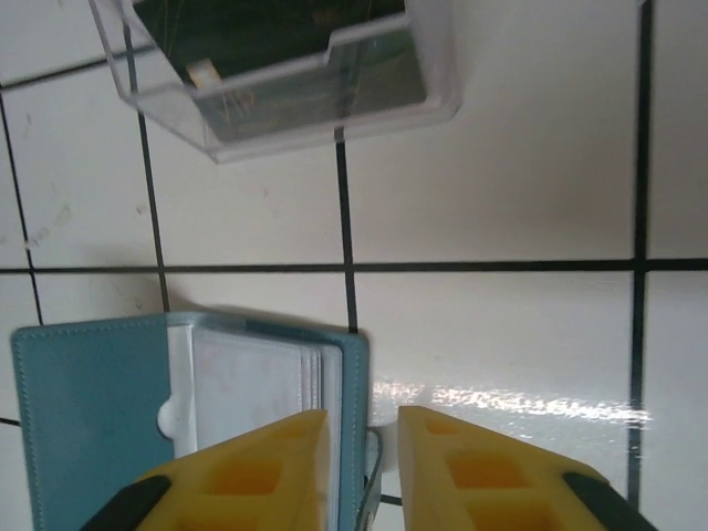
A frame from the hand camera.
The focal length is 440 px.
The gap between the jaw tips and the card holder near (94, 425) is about 16 cm.
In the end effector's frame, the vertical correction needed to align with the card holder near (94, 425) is 7 cm down.
